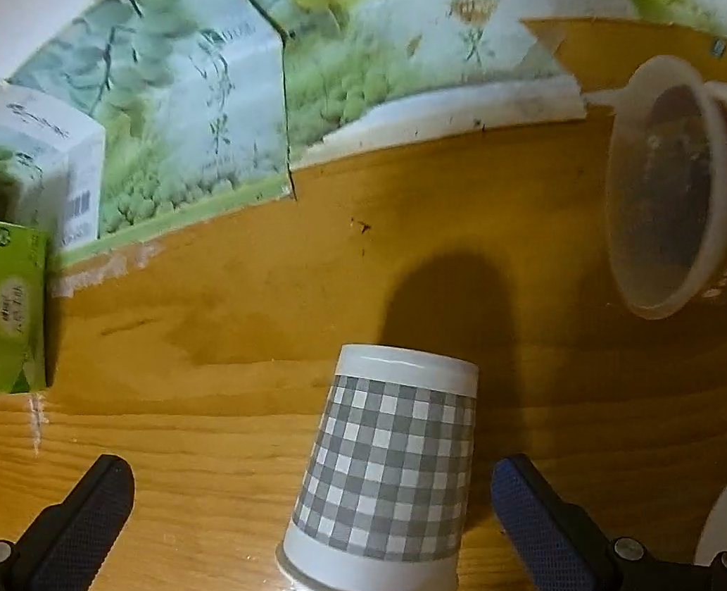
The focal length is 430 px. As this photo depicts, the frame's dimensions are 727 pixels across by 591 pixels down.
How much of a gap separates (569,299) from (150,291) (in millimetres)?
224

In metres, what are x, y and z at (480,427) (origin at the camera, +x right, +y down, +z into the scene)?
(0.050, 0.054, 0.172)

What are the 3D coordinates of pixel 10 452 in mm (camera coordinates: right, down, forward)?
(-321, 139, 278)

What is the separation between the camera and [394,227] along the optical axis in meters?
0.19

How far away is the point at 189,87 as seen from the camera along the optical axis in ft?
0.81

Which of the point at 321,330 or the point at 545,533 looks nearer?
the point at 545,533

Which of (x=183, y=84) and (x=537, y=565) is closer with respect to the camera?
(x=537, y=565)

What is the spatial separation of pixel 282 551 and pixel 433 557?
5.3 cm

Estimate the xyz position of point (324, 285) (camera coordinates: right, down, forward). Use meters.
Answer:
(-0.018, -0.005, 0.201)

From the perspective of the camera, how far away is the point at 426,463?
12.5 cm

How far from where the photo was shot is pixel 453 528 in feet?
0.42

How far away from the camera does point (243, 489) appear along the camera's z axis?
201 mm

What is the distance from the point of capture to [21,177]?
0.979 ft

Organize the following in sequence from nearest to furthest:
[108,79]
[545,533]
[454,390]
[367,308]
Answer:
[545,533] < [454,390] < [367,308] < [108,79]

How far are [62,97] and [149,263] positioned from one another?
14.4 centimetres

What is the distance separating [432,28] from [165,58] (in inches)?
6.33

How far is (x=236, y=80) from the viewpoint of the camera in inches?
9.20

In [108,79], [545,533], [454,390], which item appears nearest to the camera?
[545,533]

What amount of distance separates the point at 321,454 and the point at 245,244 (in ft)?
0.40

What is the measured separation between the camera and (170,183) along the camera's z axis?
240mm

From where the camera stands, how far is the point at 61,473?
0.820ft

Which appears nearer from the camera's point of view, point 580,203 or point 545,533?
point 545,533
